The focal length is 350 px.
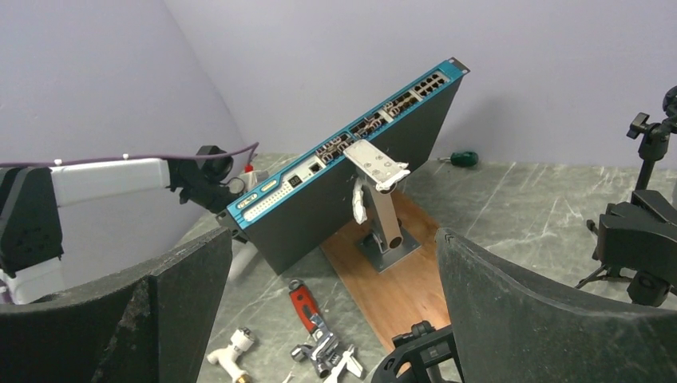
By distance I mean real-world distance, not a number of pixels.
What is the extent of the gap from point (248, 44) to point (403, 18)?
0.417m

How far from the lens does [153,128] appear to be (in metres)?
0.892

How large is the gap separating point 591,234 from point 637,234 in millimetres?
423

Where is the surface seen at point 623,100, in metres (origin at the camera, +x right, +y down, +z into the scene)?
(0.485, -0.156, 0.596)

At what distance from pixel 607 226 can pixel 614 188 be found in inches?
20.12

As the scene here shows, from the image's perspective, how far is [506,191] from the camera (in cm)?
71.8

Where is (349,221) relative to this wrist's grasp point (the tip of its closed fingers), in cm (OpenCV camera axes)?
(1.6, 5.1, 62.1)

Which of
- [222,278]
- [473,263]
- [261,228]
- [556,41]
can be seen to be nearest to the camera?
[473,263]

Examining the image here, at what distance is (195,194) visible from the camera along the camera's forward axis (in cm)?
67.5

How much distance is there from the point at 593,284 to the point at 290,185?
1.596 feet

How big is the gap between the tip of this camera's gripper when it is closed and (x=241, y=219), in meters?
0.344

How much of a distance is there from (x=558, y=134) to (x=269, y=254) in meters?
0.606

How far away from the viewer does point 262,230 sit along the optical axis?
500mm

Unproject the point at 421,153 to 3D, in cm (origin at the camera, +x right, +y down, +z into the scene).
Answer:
(17.1, -8.1, 76.9)

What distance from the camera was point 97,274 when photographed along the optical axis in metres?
0.801

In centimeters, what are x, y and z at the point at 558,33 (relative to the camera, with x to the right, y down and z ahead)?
(35.6, -26.1, 57.1)

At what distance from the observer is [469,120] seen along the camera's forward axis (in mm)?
753

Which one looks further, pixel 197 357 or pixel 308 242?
pixel 308 242

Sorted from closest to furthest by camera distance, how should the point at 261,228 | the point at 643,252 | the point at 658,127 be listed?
the point at 643,252 → the point at 658,127 → the point at 261,228

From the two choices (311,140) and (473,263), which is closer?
(473,263)

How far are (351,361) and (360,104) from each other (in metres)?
0.574

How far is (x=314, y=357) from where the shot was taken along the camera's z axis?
55.1cm

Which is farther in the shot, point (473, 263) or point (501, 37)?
point (501, 37)

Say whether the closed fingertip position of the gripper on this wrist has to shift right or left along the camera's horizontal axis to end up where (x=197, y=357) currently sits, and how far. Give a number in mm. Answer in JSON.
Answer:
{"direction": "left", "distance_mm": 44}

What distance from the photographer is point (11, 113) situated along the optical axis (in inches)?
25.66

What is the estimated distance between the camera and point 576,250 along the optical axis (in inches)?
22.69

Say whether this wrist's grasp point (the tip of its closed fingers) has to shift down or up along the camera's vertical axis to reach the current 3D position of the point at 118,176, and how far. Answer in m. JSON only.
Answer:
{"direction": "up", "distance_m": 0.040}
